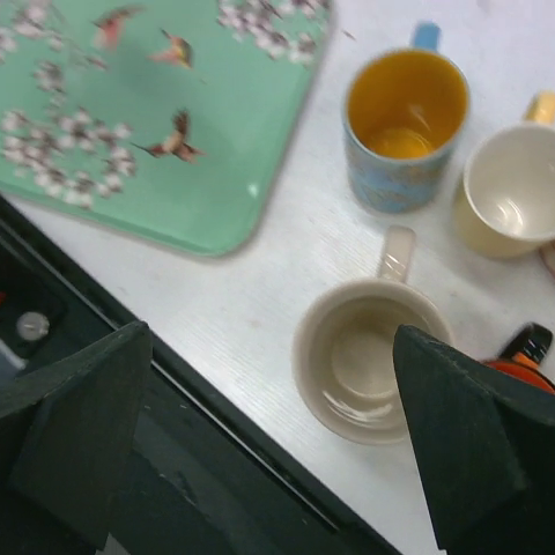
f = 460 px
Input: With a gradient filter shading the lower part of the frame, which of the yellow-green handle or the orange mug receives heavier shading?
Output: the orange mug
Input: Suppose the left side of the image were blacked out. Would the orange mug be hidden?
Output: no
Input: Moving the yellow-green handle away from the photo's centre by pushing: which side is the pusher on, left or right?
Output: left
